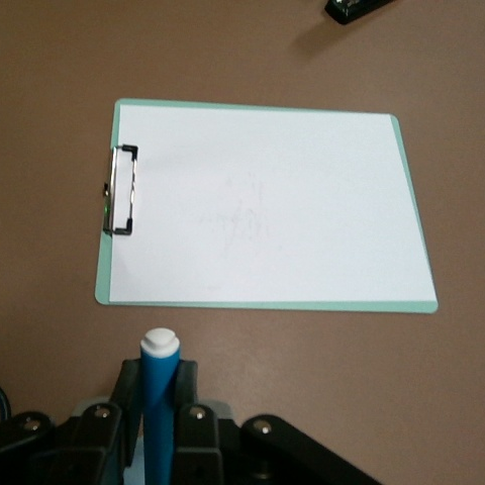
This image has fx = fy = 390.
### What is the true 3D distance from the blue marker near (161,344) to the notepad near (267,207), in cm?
About 25.6 centimeters

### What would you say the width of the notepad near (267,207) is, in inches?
About 11.8 inches

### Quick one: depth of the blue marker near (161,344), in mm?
About 150 millimeters

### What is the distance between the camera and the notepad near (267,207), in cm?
About 37.9 centimeters

